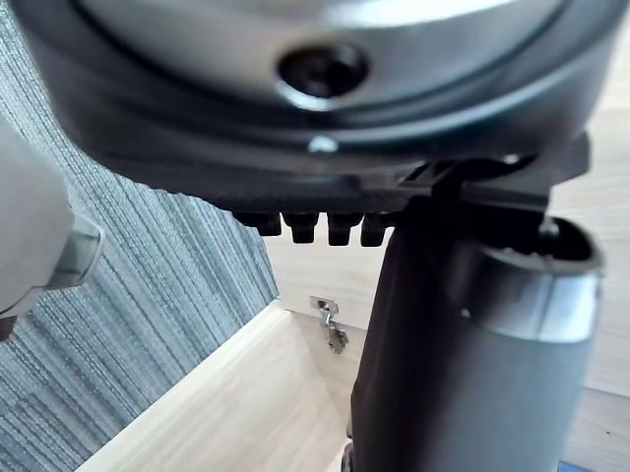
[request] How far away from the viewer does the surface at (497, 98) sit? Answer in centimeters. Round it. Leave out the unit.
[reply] 5
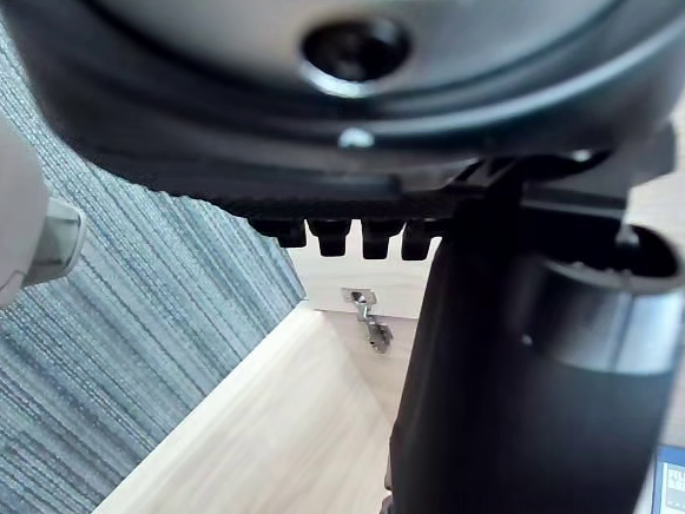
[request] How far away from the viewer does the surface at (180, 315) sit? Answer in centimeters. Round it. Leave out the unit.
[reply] 46
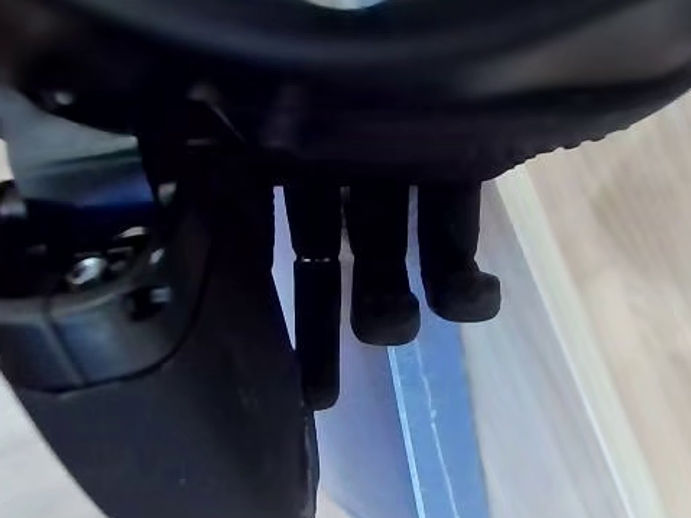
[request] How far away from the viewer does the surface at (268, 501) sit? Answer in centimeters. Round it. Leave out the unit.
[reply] 7
